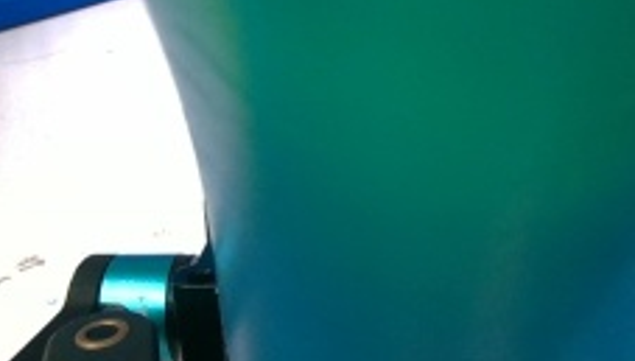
how far is point column 197, row 211 from point column 174, row 264 in real life
(Unit: cm) Round it. Answer in JSON.
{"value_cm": 13}

how far is point column 180, row 177 from point column 152, row 292 in real life
(Unit: cm) Round it. Answer in JSON.
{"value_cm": 15}

how far is point column 130, row 68 from point column 144, row 205 in real life
(Unit: cm) Round it. Answer in JSON.
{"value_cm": 10}

Which one is more distant from the lens: point column 174, row 264 or point column 130, row 68? Answer in JSON.
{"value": "point column 130, row 68"}

Estimate how far from the lens point column 26, row 188 is. (Unit: cm) Round it. Answer in JSON.
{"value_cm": 24}

